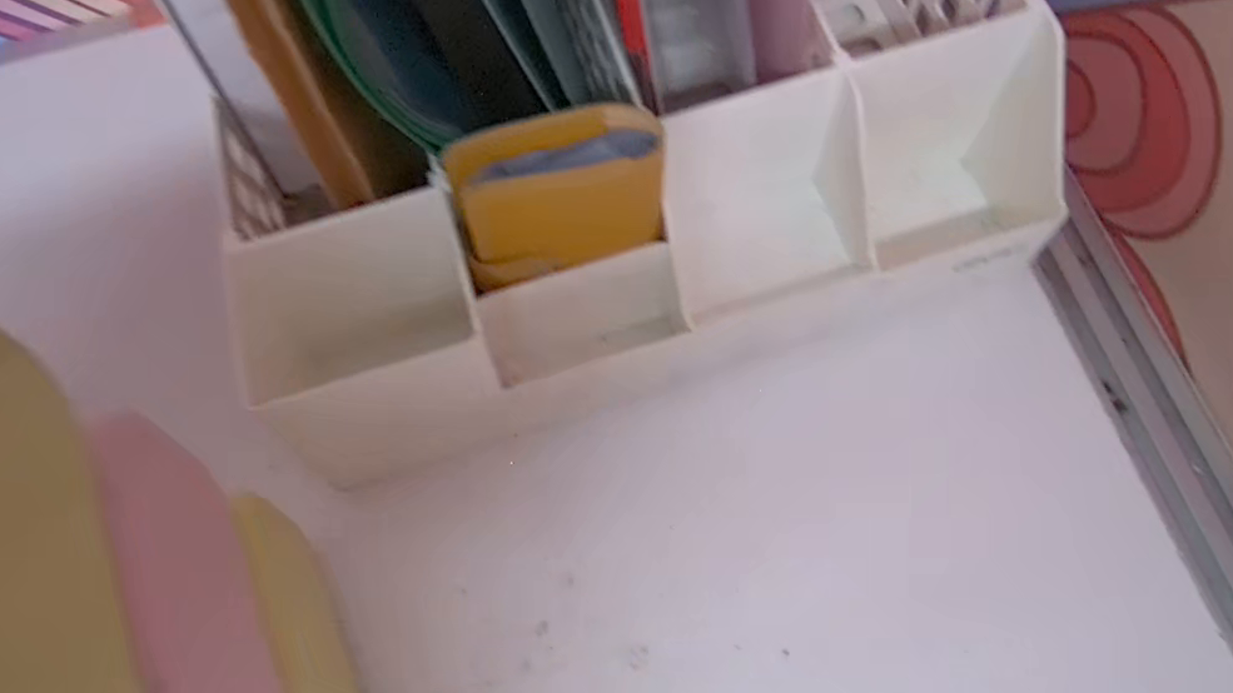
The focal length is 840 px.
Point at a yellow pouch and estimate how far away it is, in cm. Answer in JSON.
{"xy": [541, 223], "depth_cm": 30.3}
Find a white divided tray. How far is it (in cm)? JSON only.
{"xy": [849, 182], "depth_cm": 35.1}
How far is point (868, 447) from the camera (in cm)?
36.1
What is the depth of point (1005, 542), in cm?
34.3
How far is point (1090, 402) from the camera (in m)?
0.364
